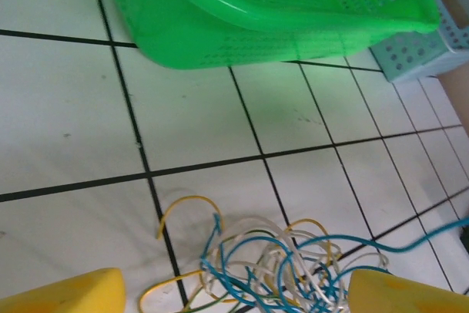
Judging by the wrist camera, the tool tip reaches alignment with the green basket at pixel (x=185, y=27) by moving up.
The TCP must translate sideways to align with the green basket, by 2.9 centimetres to the left.
